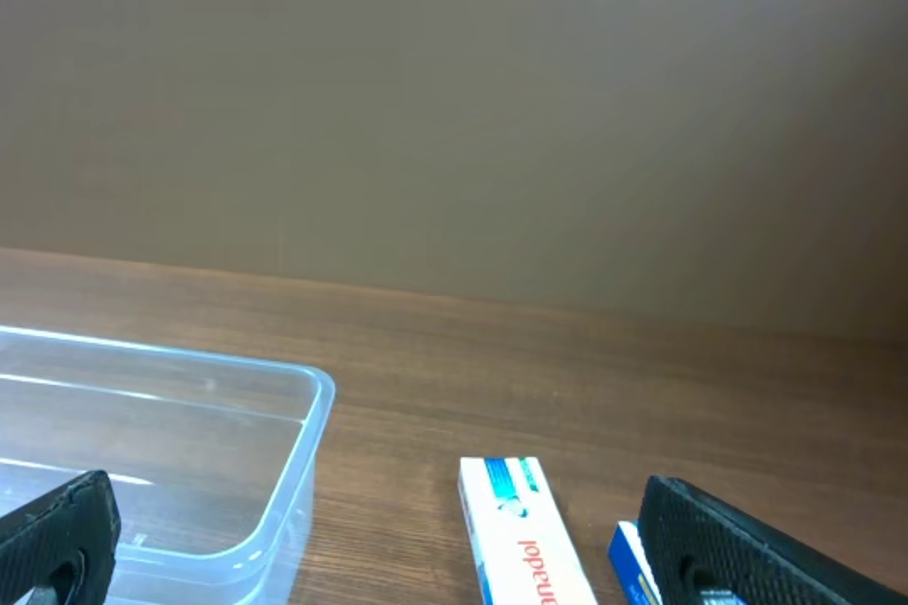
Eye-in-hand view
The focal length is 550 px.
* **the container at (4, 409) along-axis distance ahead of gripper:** 0.197 m
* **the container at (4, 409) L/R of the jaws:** Left
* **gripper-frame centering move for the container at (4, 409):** Left 0.237 m, down 0.125 m
